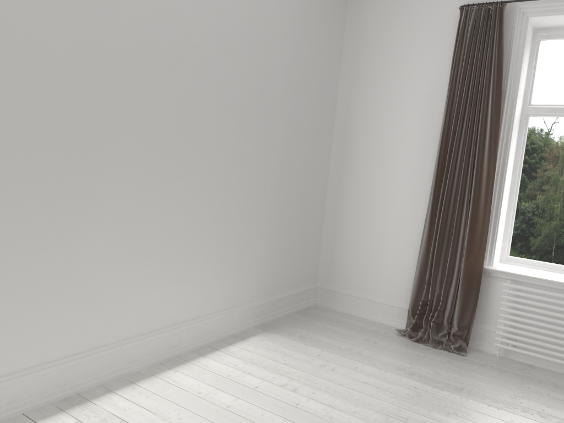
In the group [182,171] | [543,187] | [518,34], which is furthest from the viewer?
[543,187]

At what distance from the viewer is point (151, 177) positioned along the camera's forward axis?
9.32ft

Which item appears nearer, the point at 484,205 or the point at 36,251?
the point at 36,251

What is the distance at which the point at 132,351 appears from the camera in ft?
9.49

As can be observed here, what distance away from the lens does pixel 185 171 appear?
3064mm

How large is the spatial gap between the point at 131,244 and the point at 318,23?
251 centimetres

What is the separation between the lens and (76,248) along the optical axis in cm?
250

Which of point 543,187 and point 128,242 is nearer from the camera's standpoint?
point 128,242

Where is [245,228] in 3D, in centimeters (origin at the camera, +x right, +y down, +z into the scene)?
(-27, 13, 367)

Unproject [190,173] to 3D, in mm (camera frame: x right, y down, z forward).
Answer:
(-579, -243, 3105)

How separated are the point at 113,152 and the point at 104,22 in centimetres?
65

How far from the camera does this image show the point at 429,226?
13.1 feet

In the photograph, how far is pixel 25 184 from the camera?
7.31 feet

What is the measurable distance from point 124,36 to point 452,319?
315 cm

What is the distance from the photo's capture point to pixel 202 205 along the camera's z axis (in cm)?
324

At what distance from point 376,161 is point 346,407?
2308 mm

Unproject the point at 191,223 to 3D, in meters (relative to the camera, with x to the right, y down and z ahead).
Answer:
(-0.59, 0.08, 3.18)

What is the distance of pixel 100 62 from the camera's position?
2.46 metres

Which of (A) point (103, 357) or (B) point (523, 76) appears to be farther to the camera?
(B) point (523, 76)

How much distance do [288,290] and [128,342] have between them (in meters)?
1.74

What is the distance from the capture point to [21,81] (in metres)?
2.15

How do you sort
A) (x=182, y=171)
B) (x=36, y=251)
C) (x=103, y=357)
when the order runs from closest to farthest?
(x=36, y=251) → (x=103, y=357) → (x=182, y=171)

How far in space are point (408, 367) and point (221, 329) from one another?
4.45ft
